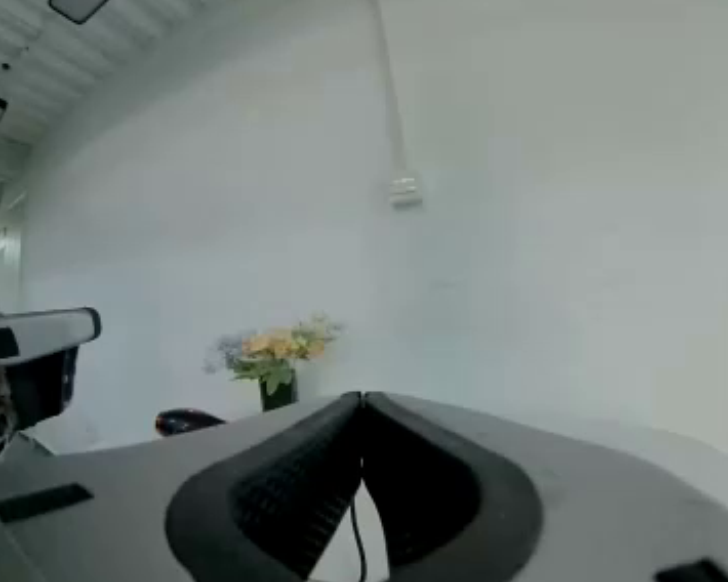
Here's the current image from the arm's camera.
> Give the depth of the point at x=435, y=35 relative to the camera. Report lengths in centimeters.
78.0 centimeters
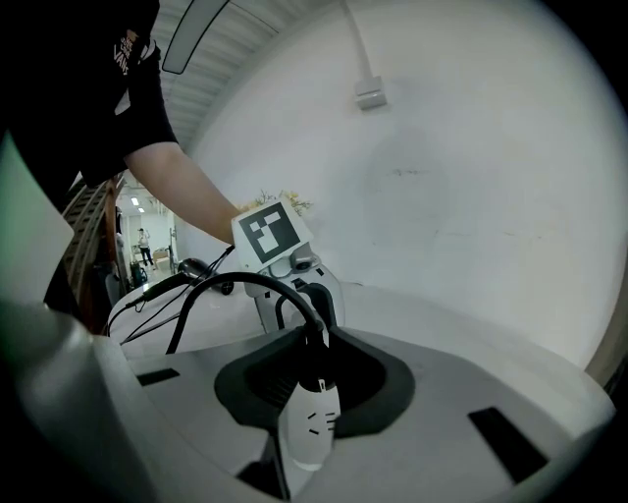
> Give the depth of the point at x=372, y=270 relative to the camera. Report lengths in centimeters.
40.4 centimeters
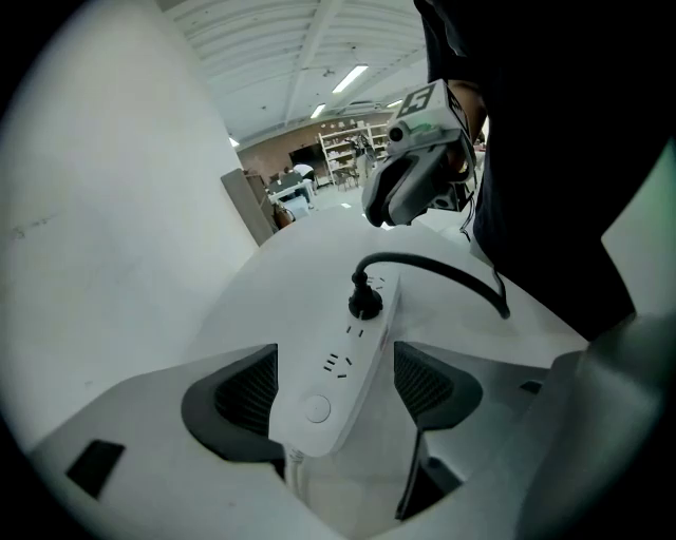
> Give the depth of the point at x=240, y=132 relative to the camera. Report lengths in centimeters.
282.8 centimeters
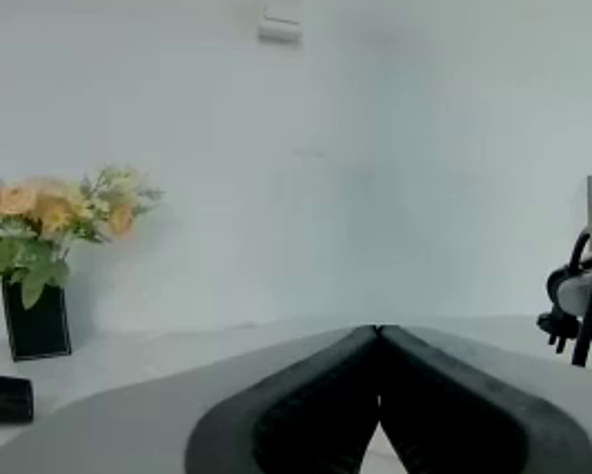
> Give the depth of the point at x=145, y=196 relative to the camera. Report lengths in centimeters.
53.8 centimeters
